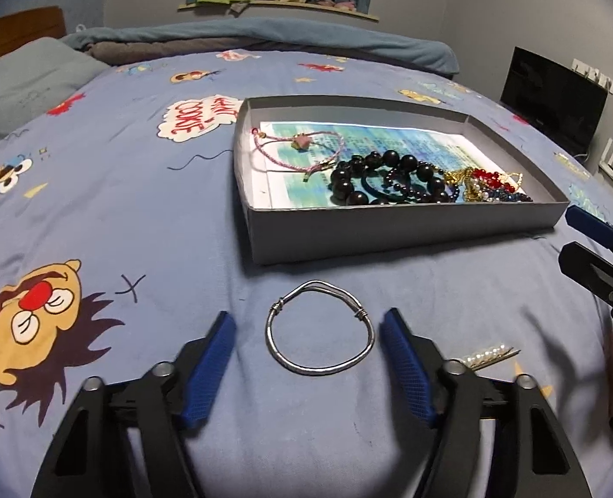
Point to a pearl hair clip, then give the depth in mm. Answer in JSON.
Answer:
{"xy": [486, 356], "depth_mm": 100}

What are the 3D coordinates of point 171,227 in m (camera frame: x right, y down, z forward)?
(-0.081, -0.013, 0.146)

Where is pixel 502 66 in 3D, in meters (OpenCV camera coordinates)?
(1.414, -1.329, 1.194)

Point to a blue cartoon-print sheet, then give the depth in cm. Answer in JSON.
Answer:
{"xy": [114, 205], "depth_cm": 15.4}

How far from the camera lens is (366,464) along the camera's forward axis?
0.070 metres

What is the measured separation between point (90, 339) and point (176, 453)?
0.082 meters

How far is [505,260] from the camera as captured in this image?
0.484 ft

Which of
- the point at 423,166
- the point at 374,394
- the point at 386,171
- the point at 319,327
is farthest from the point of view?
the point at 386,171

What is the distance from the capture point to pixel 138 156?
0.652 feet

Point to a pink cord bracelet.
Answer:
(297, 148)

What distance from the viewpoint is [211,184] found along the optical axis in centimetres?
17.5

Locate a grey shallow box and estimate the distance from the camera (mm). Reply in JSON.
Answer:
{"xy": [401, 233], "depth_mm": 138}

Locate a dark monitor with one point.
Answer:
(554, 96)

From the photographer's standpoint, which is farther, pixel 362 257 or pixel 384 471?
pixel 362 257

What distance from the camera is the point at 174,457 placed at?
4.1 cm

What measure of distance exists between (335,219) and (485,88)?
223.5 centimetres

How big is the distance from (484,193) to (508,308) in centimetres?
11.6

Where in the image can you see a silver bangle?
[320, 330]

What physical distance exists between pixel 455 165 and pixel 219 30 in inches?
39.80

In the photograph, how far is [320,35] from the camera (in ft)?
2.748

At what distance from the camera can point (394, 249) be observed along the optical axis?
14.7 cm

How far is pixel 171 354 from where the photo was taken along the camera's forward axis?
0.307 feet

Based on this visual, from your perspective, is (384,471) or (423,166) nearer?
(384,471)
